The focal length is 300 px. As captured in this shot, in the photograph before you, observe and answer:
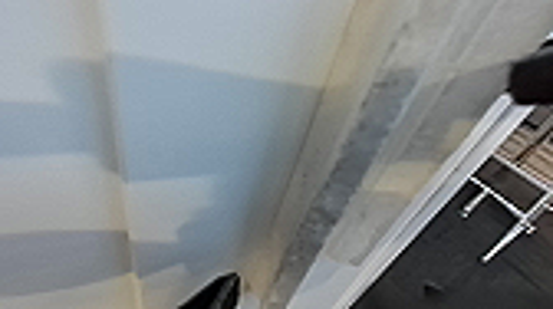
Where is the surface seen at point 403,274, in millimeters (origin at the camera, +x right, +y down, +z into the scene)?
(567, 487, 1277)

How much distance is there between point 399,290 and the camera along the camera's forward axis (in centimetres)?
121.8

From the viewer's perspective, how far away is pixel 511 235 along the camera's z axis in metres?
1.596

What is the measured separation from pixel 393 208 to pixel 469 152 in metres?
0.278

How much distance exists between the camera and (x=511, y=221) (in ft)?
5.532

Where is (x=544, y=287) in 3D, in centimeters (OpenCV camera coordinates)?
(128.5, 59.1, 138.3)

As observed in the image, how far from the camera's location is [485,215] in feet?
5.520

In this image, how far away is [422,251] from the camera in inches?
54.77

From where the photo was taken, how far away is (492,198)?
5.924 feet

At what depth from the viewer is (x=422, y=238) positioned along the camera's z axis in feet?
4.778

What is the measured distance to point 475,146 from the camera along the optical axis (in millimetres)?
384

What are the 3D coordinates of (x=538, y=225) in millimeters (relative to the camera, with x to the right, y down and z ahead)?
(1557, 367, 1717)

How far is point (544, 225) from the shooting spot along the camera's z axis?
1.730m

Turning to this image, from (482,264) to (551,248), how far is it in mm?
536
